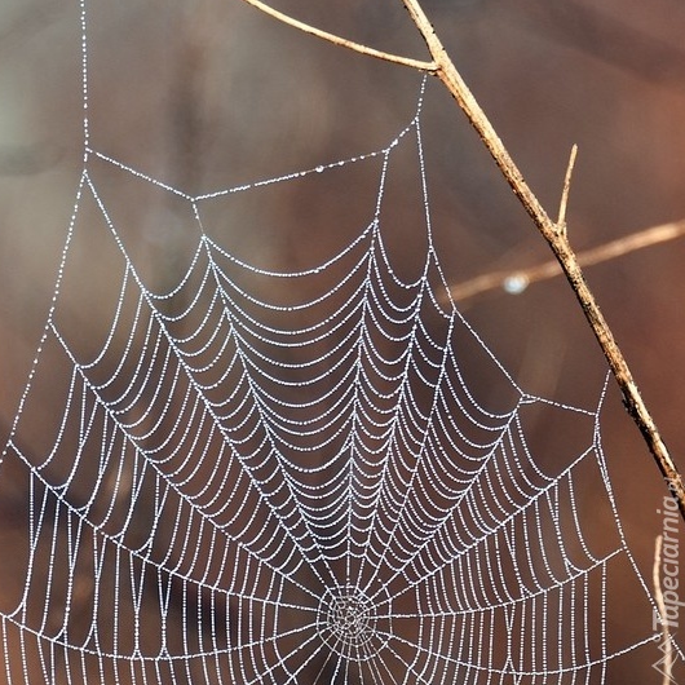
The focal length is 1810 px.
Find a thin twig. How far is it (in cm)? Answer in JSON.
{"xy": [566, 191], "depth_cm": 55.0}
